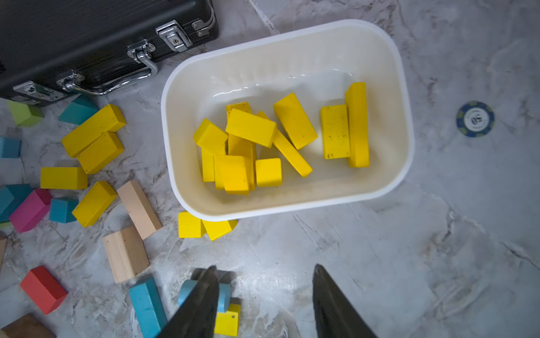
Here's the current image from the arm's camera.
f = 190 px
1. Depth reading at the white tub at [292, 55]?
21.3 cm
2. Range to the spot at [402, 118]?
17.9 cm
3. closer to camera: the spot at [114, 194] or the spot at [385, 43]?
The spot at [385, 43]
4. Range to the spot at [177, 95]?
21.3 cm
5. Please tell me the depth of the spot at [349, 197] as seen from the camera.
18.1 cm
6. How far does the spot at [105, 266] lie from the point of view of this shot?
28.0 cm
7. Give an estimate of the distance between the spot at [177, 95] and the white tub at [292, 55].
13.6 cm
